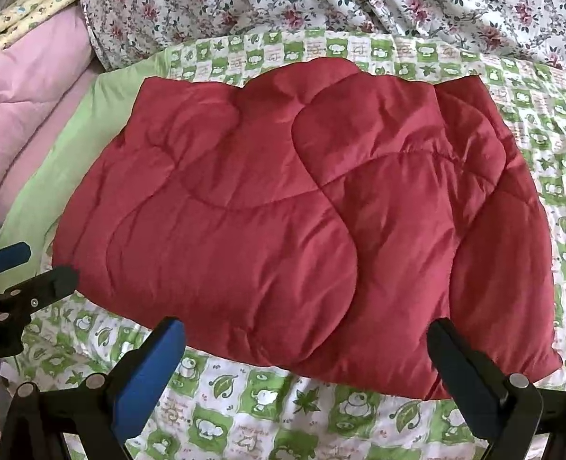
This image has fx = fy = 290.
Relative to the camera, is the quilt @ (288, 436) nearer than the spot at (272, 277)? no
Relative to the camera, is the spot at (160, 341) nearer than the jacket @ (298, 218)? yes
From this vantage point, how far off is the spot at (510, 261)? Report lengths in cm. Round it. 14
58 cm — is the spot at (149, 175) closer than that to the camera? yes
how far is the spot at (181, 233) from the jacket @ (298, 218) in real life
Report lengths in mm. 84
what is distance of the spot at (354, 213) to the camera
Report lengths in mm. 183
